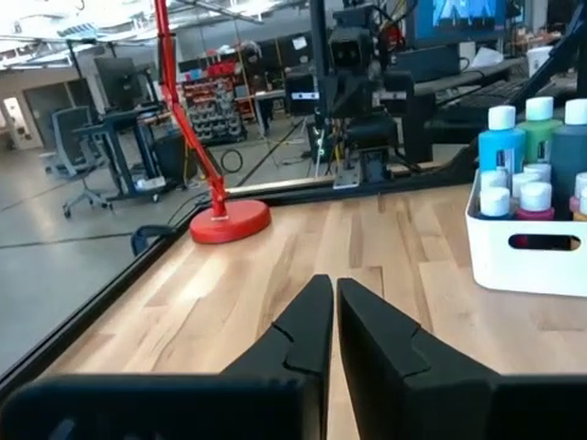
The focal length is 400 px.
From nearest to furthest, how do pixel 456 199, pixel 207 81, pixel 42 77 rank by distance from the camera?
pixel 456 199, pixel 207 81, pixel 42 77

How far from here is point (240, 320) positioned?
383 mm

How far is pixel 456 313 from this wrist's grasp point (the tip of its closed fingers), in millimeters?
256

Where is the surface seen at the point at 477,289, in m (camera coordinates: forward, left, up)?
(0.346, -0.162, -0.061)

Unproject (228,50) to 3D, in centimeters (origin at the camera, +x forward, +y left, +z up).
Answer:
(373.8, 61.7, 159.5)

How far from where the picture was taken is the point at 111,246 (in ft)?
8.890

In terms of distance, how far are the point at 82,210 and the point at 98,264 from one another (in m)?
1.264

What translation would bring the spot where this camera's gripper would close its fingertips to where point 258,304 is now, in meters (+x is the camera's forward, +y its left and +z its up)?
(0.289, 0.046, -0.065)

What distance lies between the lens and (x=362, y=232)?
0.479m

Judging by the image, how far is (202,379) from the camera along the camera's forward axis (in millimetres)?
36

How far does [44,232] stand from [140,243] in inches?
125.00

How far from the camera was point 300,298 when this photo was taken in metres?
0.090

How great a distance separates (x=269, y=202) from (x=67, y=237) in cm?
293.2

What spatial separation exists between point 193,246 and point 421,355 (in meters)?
0.515

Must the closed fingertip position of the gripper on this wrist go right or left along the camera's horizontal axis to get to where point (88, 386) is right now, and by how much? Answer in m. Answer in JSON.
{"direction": "left", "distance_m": 0.030}

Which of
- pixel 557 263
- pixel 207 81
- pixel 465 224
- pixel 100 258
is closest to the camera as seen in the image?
pixel 557 263

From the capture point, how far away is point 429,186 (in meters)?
0.576

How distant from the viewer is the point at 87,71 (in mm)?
3968

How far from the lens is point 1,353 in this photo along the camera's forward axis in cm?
187.6

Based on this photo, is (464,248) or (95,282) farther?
(95,282)

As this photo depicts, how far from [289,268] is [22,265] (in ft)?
9.809

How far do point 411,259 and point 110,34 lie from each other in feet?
14.286

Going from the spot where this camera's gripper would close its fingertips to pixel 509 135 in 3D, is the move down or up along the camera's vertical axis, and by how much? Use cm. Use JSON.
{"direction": "up", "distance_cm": 10.3}

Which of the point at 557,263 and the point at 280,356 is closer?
the point at 280,356

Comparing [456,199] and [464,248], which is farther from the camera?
[456,199]

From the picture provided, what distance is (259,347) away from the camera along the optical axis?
6.7cm

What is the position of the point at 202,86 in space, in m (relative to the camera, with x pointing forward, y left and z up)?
(3.701, 0.850, 1.248)
